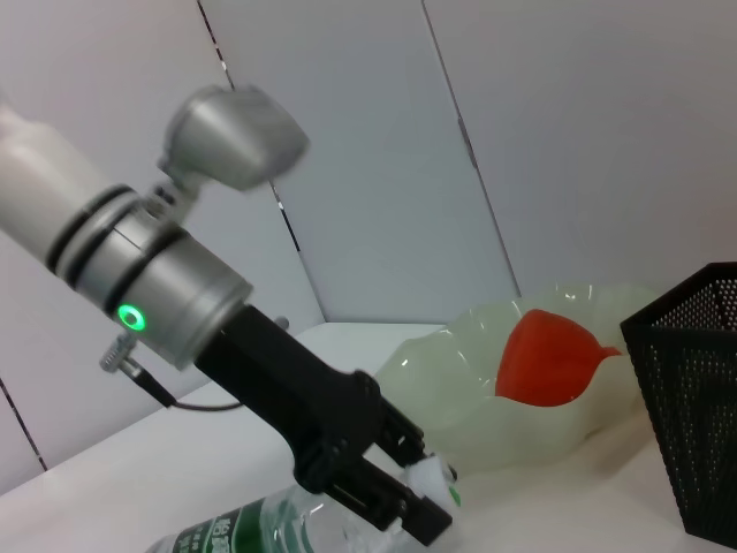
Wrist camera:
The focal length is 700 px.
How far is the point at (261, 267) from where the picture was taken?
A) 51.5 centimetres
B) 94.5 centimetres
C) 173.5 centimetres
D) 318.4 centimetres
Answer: B
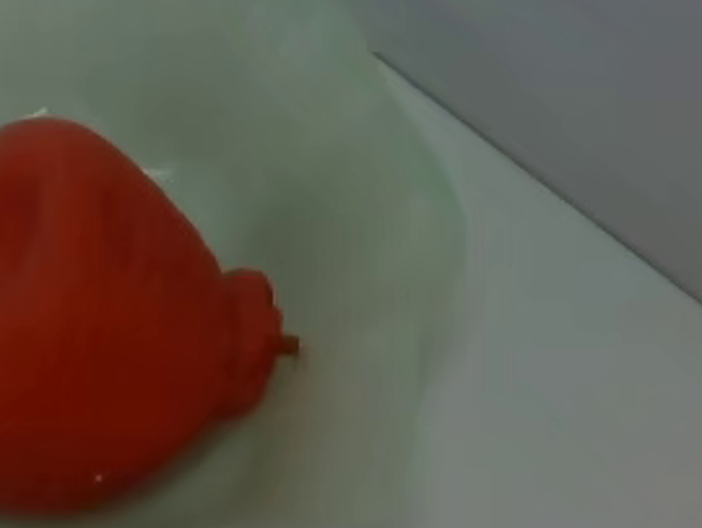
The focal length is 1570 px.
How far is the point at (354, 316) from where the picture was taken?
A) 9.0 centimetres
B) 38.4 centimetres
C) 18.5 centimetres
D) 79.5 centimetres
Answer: B
